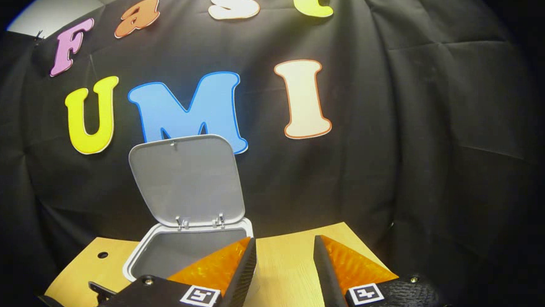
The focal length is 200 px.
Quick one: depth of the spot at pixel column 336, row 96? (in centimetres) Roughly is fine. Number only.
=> 65
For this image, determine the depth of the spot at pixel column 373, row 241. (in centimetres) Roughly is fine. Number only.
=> 78
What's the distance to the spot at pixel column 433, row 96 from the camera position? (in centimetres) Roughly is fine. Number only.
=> 50
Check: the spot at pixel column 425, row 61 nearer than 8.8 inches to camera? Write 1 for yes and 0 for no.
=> 0
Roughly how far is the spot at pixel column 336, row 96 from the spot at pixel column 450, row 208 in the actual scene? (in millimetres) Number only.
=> 638
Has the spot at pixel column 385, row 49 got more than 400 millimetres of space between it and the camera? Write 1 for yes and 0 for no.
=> 1
